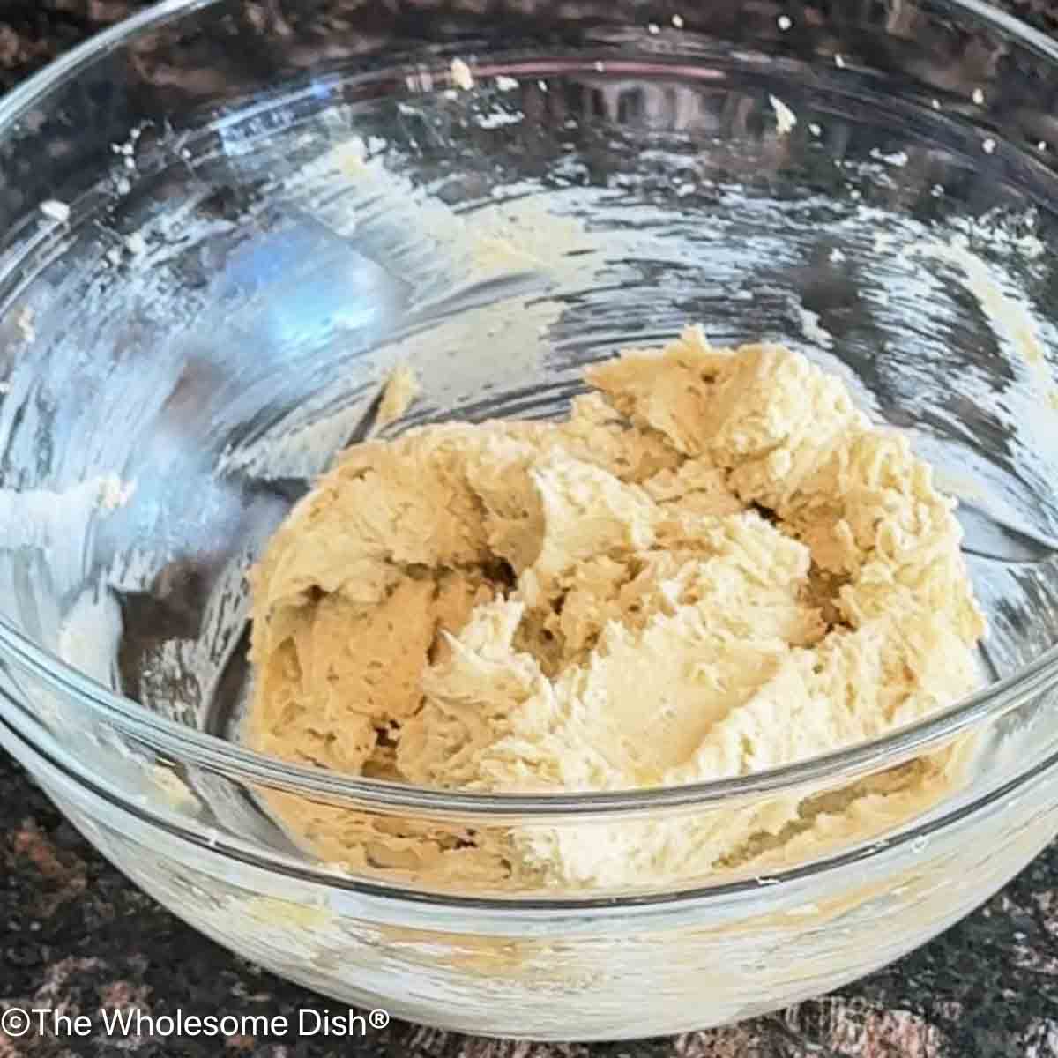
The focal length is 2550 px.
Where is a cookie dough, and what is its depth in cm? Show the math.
Pixel: (615, 619)
Edge pixels: (256, 688), (959, 555)
Apparent size = √((959 − 256)² + (688 − 555)²) = 715 px
Physical size ≈ 15.0 cm
Depth = focal length × physical size ÷ apparent size = 2550 × 15.0 ÷ 715 = 53.5 cm
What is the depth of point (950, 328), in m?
0.599
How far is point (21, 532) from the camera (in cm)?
54.1
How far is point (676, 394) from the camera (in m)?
0.565
